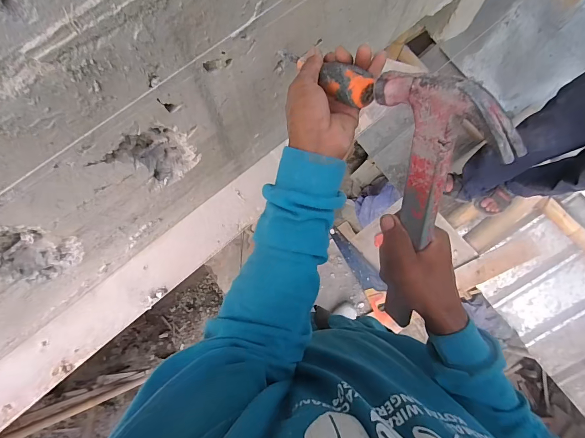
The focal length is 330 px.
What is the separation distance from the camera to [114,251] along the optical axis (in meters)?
0.546

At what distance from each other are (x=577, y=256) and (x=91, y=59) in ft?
6.476

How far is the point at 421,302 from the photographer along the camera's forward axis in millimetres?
325

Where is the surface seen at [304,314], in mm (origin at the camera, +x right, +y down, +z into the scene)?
(14, 101, 355)

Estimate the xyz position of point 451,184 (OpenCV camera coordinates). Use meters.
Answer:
(0.654, -0.143, 1.344)

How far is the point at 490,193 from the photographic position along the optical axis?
4.453 feet

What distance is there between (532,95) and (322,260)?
166.1cm

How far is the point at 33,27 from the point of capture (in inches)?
9.24

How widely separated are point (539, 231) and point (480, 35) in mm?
951

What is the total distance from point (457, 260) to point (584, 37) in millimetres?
980

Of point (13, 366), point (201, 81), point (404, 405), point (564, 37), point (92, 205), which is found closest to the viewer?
point (404, 405)

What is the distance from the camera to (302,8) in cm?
37.8

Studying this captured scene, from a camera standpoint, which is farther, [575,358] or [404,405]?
[575,358]

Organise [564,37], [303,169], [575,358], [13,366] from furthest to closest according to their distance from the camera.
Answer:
[575,358], [564,37], [13,366], [303,169]

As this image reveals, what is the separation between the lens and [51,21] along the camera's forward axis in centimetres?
23.8

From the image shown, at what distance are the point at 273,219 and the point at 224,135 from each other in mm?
222

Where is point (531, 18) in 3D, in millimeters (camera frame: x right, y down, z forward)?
(979, -820, 1323)

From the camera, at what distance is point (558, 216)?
4.705 feet

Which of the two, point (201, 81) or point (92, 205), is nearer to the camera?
point (201, 81)

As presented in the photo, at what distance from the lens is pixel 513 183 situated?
1.264 m

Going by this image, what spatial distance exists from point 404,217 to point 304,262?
11.0 centimetres

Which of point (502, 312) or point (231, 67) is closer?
point (231, 67)

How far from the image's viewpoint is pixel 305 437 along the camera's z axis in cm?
20.9
